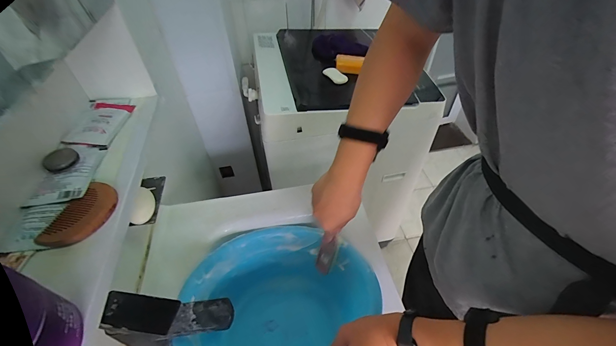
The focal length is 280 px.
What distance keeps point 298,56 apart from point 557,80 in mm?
1181

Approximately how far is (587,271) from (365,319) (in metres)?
0.25

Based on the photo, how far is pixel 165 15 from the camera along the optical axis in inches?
32.09

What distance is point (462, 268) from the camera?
0.43 metres

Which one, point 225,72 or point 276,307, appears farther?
point 225,72

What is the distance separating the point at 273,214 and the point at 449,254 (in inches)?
14.80

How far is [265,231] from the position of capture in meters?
0.65

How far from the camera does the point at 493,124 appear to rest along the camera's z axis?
0.983ft

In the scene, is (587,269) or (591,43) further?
(587,269)

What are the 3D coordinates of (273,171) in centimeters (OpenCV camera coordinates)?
(-10.6, -0.4, 86.7)

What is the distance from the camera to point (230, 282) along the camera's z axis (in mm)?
599

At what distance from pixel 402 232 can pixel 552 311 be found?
127.8cm

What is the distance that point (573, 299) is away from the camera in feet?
0.95

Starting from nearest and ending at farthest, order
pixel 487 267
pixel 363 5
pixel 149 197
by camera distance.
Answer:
pixel 487 267 < pixel 149 197 < pixel 363 5

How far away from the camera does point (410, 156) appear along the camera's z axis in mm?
974

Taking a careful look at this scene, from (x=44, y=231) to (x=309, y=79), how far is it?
48.95 inches

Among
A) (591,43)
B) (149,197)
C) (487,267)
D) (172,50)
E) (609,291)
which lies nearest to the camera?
(591,43)

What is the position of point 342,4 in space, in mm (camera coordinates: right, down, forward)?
(154, -750, 1268)

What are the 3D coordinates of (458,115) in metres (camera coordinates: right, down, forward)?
(1.102, -0.420, 2.088)

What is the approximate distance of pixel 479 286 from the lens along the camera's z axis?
15.76 inches

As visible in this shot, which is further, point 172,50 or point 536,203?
point 172,50

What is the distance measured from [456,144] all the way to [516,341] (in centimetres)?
195.7

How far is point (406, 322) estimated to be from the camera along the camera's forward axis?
0.36 metres
